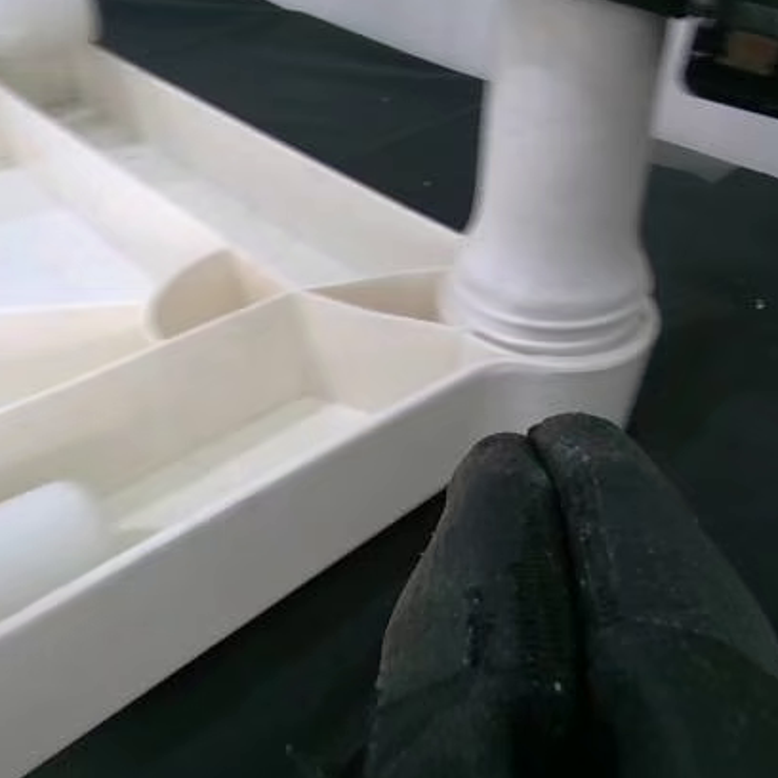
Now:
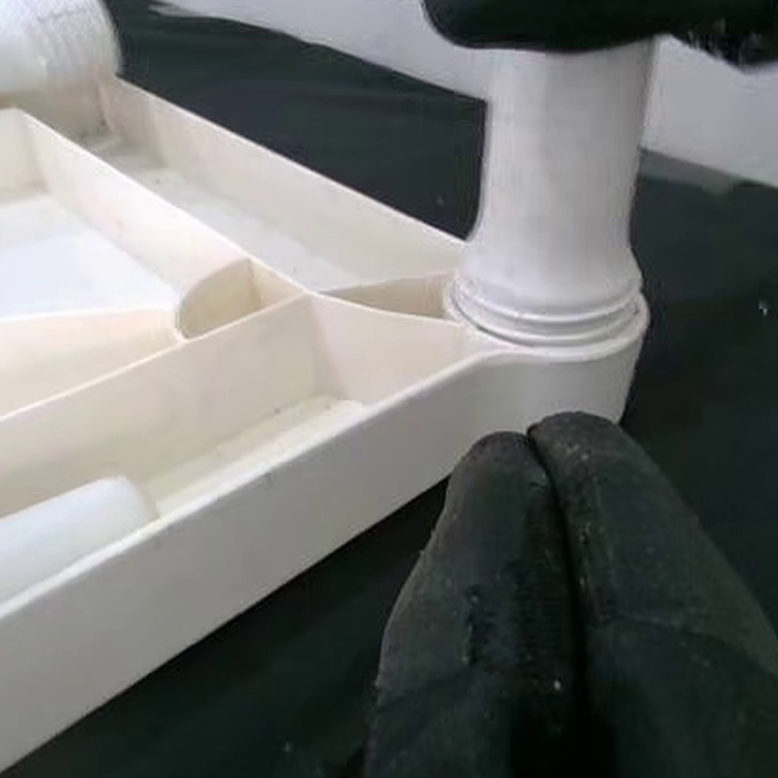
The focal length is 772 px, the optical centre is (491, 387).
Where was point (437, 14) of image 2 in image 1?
moved
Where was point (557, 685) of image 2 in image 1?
on the gripper
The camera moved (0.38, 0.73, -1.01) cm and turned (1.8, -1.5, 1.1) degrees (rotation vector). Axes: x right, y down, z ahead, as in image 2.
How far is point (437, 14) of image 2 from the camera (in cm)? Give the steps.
Match in image 1: it moved, so can't triangulate
Depth by eye ≈ 12.7 cm
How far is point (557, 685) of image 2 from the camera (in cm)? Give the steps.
Match in image 1: it moves with the camera, so can't triangulate
Depth by eye ≈ 5.9 cm
